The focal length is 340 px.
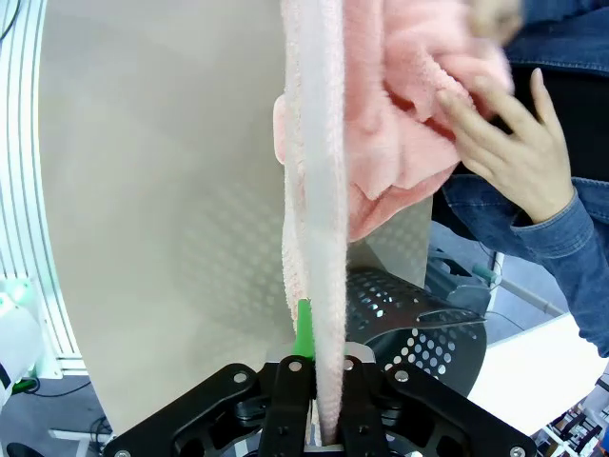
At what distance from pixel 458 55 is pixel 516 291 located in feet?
6.225

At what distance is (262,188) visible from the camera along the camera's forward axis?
1.529 feet

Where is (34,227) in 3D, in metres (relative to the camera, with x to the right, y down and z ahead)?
(-0.509, -0.015, 0.504)

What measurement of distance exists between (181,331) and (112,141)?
0.296 m

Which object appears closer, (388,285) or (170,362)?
(388,285)

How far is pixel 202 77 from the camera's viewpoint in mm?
402

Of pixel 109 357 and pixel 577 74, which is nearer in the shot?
pixel 577 74

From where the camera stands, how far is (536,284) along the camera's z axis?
164.3 centimetres

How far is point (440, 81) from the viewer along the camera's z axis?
263 millimetres

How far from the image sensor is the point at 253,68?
416 mm

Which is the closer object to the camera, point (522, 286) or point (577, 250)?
point (577, 250)

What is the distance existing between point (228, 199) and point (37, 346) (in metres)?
0.539

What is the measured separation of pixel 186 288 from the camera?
0.476 m

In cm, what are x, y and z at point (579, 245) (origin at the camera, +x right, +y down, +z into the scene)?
(28.6, 1.0, 27.6)

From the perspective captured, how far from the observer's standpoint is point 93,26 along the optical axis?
13.26 inches

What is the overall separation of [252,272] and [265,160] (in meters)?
0.163

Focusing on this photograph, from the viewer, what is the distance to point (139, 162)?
41.1cm
